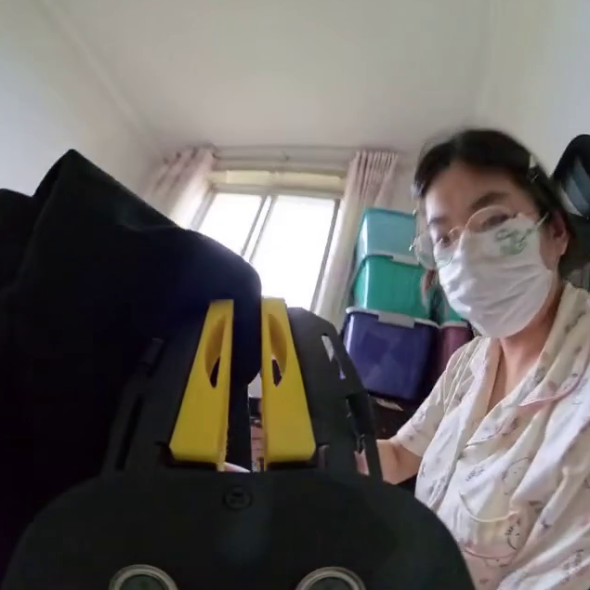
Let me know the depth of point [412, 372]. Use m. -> Approximately 1.15 m.
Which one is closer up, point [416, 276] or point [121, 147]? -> Closer: point [416, 276]
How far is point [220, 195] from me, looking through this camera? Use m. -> I'd say 2.80 m.
